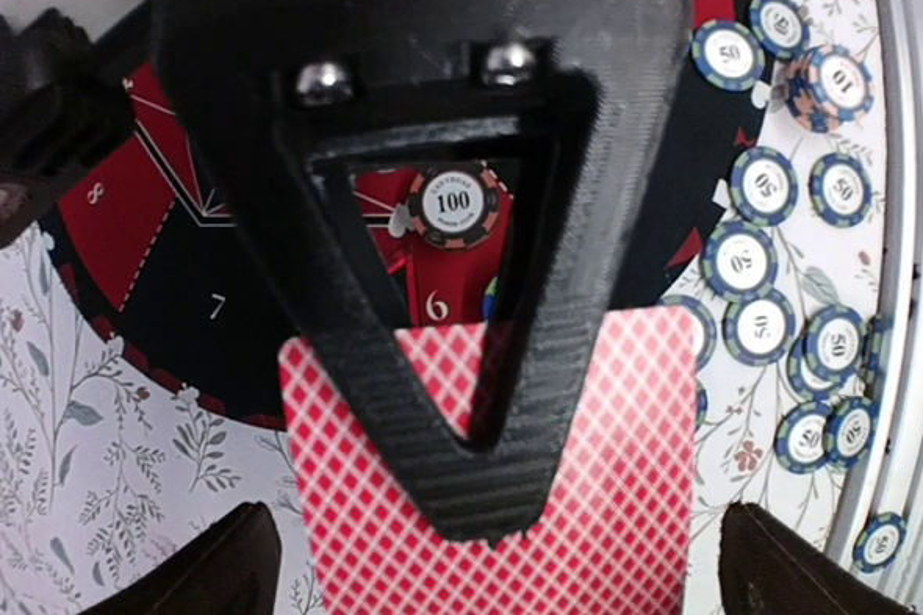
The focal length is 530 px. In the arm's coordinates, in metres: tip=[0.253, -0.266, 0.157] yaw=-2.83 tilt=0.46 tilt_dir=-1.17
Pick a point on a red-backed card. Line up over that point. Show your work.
Red-backed card: at (592, 581)
Spot straight below the gripper: (497, 539)
Offset right in the picture ≈ 0.016 m
Offset up in the picture ≈ -0.001 m
Picture right, in the arm's axes = (cos(yaw), sin(yaw)) = (cos(-2.83), sin(-2.83)) = (-0.952, -0.307)
Picture up, in the arm's axes = (-sin(yaw), cos(yaw)) = (0.307, -0.952)
Move = offset right · picture right + offset up · picture up = 0.016 · (-0.952, -0.307) + (-0.001) · (0.307, -0.952) = (-0.016, -0.004) m
Goal = tip + move = (0.253, -0.266) + (-0.016, -0.004) = (0.237, -0.270) m
Distance to move = √((-0.016)² + (-0.004)²) = 0.016 m
Lined up before moving (within 0.02 m)? 0.016 < 0.02, so yes
